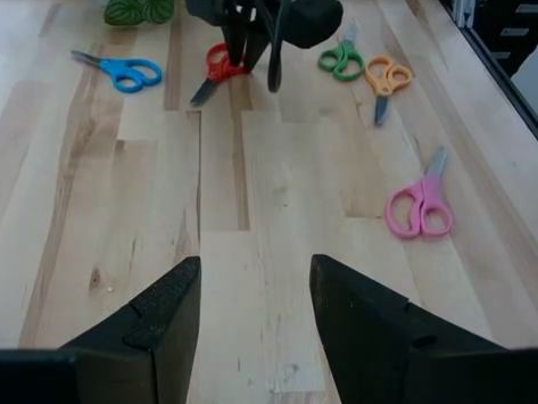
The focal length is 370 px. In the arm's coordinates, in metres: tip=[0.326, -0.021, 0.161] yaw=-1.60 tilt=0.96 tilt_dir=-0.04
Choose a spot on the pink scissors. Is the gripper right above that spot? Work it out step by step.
Pink scissors: at (428, 204)
Where the gripper would land: (233, 379)
Gap right in the image ~ 0.181 m
Gap up in the image ~ 0.146 m
Image right, in the arm's axes = (cos(yaw), sin(yaw)) = (cos(-1.60), sin(-1.60)) = (-0.029, -1.000)
Image up, in the arm's axes = (-sin(yaw), cos(yaw)) = (1.000, -0.029)
Move = gap right * image right + gap up * image up = 0.181 * (-0.029, -1.000) + 0.146 * (1.000, -0.029) = (0.141, -0.185) m
New position = tip + move = (0.326, -0.021) + (0.141, -0.185) = (0.467, -0.206) m
Distance to move = sqrt(0.141**2 + (-0.185)**2) = 0.233 m
Lined up (within 0.02 m)? 0.233 >= 0.02, so no
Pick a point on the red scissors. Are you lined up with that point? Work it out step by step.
Red scissors: at (221, 71)
Where the gripper would land: (233, 379)
Gap right in the image ~ -0.010 m
Gap up in the image ~ 0.338 m
Image right, in the arm's axes = (cos(yaw), sin(yaw)) = (cos(-1.60), sin(-1.60)) = (-0.029, -1.000)
Image up, in the arm's axes = (-sin(yaw), cos(yaw)) = (1.000, -0.029)
Move = gap right * image right + gap up * image up = -0.010 * (-0.029, -1.000) + 0.338 * (1.000, -0.029) = (0.338, 0.000) m
New position = tip + move = (0.326, -0.021) + (0.338, 0.000) = (0.664, -0.021) m
Distance to move = sqrt(0.338**2 + 0.000**2) = 0.338 m
Lined up (within 0.02 m)? 0.338 >= 0.02, so no
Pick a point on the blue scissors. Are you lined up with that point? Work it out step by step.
Blue scissors: at (119, 69)
Where the gripper would land: (233, 379)
Gap right in the image ~ -0.131 m
Gap up in the image ~ 0.338 m
Image right, in the arm's axes = (cos(yaw), sin(yaw)) = (cos(-1.60), sin(-1.60)) = (-0.029, -1.000)
Image up, in the arm's axes = (-sin(yaw), cos(yaw)) = (1.000, -0.029)
Move = gap right * image right + gap up * image up = -0.131 * (-0.029, -1.000) + 0.338 * (1.000, -0.029) = (0.342, 0.121) m
New position = tip + move = (0.326, -0.021) + (0.342, 0.121) = (0.668, 0.100) m
Distance to move = sqrt(0.342**2 + 0.121**2) = 0.363 m
Lined up (within 0.02 m)? 0.363 >= 0.02, so no
